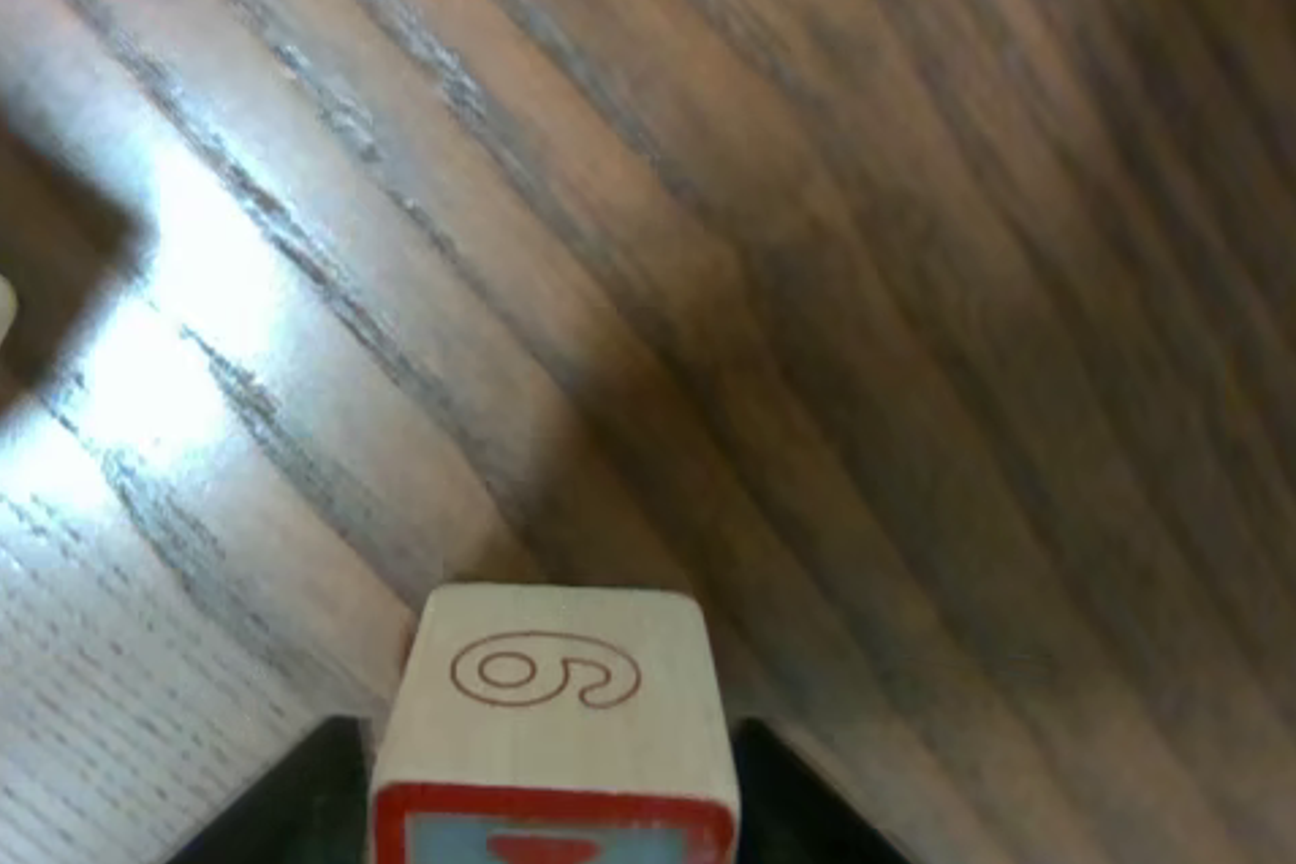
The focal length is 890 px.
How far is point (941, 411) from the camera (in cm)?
8.8
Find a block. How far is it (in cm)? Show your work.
Position in the image: (558, 805)
Edges: (379, 760), (729, 760)
Size in the image = 729 − 379 = 350 px
True size ≈ 3.0 cm
Distance = focal length × true size / size in the image = 890 × 3.0 / 350 = 7.6 cm
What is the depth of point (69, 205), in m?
0.09
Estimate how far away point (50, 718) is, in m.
0.11
